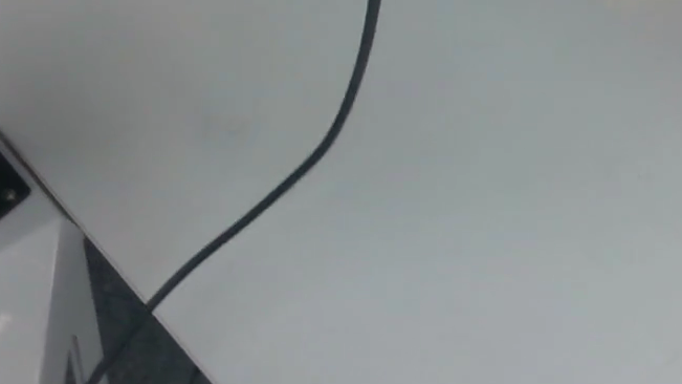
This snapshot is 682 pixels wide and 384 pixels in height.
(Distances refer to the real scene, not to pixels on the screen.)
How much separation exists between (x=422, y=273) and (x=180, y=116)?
18.0cm

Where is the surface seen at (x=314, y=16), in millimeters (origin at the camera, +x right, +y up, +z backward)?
(-15, 102, -566)

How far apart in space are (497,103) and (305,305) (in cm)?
14.5

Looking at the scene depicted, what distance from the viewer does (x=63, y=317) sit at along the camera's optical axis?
582 millimetres

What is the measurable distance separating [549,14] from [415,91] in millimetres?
86

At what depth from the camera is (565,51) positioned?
1.637 feet

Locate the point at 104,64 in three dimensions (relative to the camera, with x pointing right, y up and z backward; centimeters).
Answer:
(-13.9, 7.6, -59.9)

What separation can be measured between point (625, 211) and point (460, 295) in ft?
0.29

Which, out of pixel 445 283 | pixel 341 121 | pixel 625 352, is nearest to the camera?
pixel 625 352

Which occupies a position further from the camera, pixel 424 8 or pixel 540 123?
pixel 424 8

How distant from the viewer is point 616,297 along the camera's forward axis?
0.43m

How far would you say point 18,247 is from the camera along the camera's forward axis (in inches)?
22.54

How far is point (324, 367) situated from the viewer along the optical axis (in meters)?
0.46

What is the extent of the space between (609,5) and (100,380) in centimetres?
38.4

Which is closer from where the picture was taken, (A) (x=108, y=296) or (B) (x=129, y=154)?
(B) (x=129, y=154)

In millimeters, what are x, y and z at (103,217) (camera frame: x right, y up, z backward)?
(-127, -14, -544)

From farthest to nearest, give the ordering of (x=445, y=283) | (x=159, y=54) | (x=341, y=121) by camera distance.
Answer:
(x=159, y=54) → (x=341, y=121) → (x=445, y=283)

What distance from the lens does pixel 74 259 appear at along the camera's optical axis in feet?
1.90

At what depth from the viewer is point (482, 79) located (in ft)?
1.67

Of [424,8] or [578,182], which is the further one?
[424,8]

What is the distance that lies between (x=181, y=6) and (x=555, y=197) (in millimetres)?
271

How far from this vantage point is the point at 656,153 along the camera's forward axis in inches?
17.87

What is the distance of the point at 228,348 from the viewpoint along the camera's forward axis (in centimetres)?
47.9
